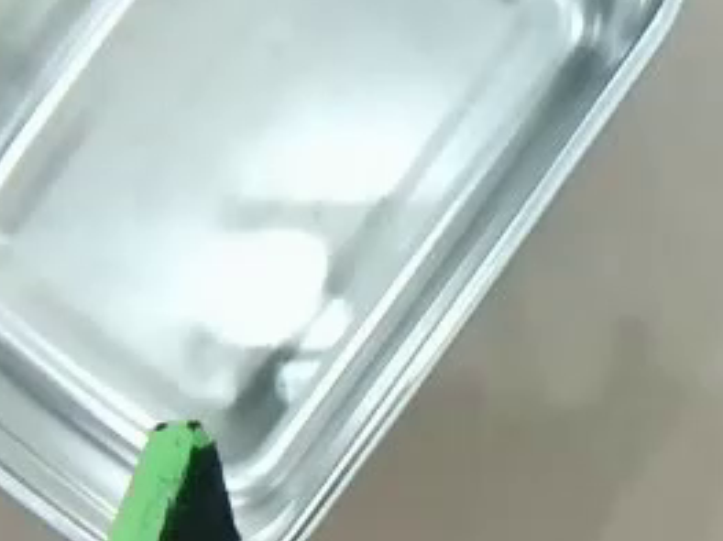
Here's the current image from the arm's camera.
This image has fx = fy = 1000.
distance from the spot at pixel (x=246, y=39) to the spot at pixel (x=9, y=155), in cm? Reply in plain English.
A string stretched from the spot at pixel (x=246, y=39) to the spot at pixel (x=9, y=155) would measure 6.8 centimeters.
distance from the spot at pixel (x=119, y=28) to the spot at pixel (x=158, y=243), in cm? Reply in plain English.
A string stretched from the spot at pixel (x=119, y=28) to the spot at pixel (x=158, y=243) would measure 5.6 centimeters.
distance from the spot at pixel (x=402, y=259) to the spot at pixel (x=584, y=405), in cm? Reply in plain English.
A string stretched from the spot at pixel (x=402, y=259) to the spot at pixel (x=584, y=405) would measure 5.9 centimeters.
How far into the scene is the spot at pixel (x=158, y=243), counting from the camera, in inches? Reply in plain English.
The distance from the camera to the spot at pixel (x=158, y=243) is 9.8 inches.
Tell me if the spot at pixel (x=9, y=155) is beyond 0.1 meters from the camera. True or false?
True
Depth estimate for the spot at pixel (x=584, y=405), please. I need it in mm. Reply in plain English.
The camera is separated from the spot at pixel (x=584, y=405) by 250 millimeters.
